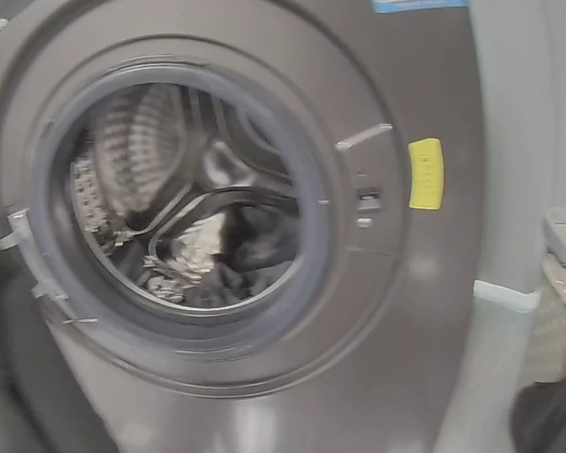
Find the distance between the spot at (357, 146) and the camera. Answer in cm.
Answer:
30.2 centimeters
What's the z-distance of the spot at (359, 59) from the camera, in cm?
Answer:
27.3 centimeters
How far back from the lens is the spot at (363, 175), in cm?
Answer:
31.0 centimeters
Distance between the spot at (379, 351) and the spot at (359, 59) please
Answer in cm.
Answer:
27.0 centimeters
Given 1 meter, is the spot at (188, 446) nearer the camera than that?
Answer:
Yes
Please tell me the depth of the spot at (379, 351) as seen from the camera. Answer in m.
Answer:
0.364 meters
